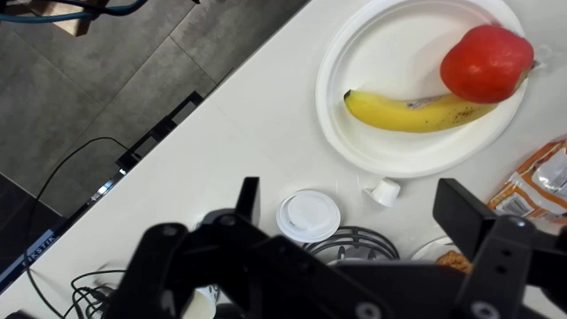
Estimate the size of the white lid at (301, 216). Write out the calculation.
Actual size ≈ 9.3 cm
Edges: (276, 216), (339, 216)
Size in the image = 339 − 276 = 63 px
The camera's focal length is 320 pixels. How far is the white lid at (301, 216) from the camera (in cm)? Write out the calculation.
Depth = focal length × actual size / size in the image = 320 × 9.3 / 63 = 47.2 cm
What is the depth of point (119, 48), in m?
1.324
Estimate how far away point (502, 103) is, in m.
0.365
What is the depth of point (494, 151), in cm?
41.0
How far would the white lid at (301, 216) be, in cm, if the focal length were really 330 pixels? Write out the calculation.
Depth = focal length × actual size / size in the image = 330 × 9.3 / 63 = 48.7 cm
